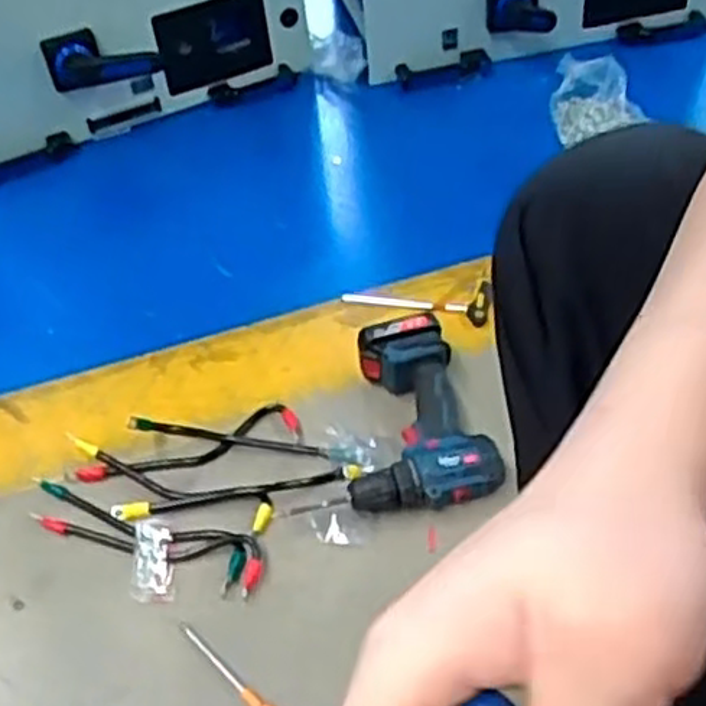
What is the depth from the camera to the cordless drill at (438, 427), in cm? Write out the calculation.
Edge pixels: (427, 315), (427, 510)
Real size across the line of sight ≈ 20.5 cm
Size in the image = 510 − 315 = 195 px
Focal length ≈ 960 px
Distance from the camera = focal length × real size / size in the image = 960 × 20.5 / 195 = 100.9 cm
